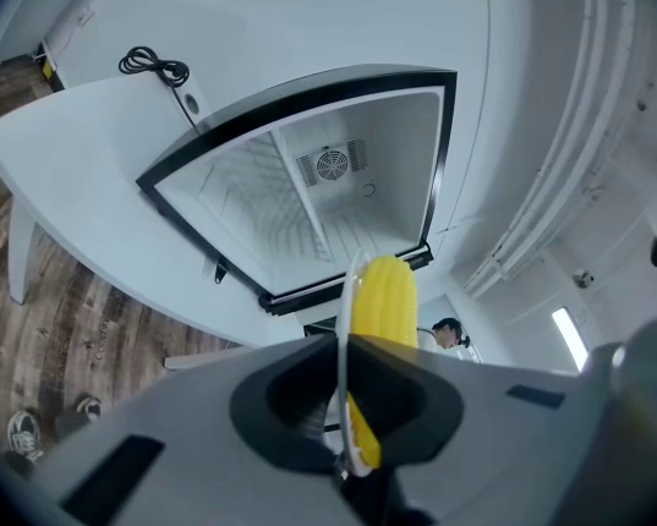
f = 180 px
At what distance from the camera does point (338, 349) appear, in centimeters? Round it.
11 cm
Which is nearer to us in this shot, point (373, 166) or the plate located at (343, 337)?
The plate located at (343, 337)
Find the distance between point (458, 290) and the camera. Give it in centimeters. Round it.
258 cm
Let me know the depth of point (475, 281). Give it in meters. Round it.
2.23 m
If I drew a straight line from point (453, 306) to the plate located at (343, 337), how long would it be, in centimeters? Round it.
317 cm
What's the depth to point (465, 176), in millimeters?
1132 mm
